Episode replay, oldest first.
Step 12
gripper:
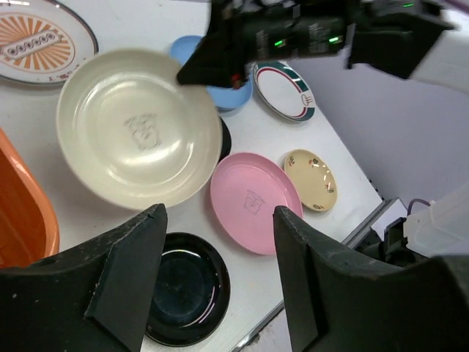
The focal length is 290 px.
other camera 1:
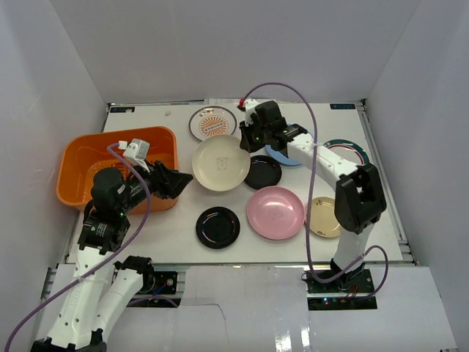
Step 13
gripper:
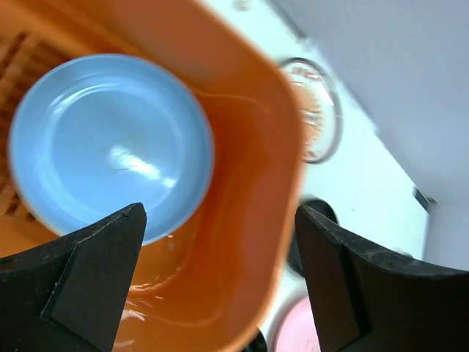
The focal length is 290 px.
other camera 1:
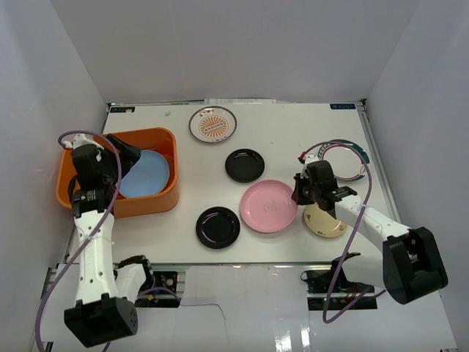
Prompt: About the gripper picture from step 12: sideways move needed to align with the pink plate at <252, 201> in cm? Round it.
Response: right: 5

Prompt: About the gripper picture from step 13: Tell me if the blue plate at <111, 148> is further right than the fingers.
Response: No

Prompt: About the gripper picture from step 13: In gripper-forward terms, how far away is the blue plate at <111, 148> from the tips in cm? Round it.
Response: 15

